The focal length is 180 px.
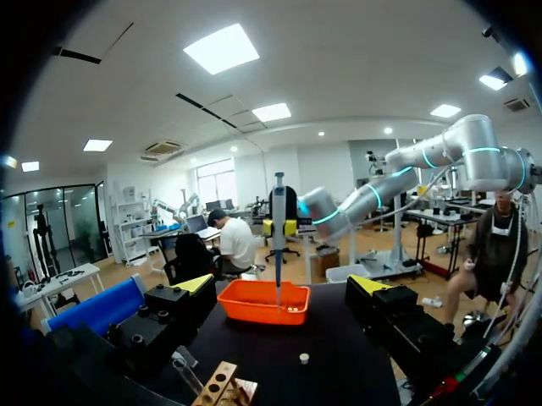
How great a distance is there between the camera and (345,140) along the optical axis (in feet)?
15.841

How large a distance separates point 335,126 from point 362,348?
4130 mm

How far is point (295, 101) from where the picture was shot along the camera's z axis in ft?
8.325

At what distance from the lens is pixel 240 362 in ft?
1.084

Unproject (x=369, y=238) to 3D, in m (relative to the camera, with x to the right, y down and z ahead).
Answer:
(1.969, 0.581, 3.563)

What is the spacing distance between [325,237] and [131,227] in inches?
188.70

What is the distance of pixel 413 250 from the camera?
240.1 cm

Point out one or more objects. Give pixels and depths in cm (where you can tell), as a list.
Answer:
- pipette (279,227): 35.0 cm
- tray (262,302)

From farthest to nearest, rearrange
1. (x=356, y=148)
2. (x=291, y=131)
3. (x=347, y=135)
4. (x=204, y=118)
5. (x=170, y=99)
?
(x=356, y=148) > (x=347, y=135) > (x=291, y=131) > (x=204, y=118) > (x=170, y=99)

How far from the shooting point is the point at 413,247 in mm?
2532

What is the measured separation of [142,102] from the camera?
1498 millimetres

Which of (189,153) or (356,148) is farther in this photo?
(356,148)

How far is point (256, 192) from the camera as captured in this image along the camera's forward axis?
541.8 centimetres

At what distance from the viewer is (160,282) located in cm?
231.5

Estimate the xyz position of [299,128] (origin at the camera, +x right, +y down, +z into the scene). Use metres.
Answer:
(0.434, -1.834, 3.634)

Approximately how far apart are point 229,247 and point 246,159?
4.115 metres

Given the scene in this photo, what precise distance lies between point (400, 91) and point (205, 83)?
2886 millimetres
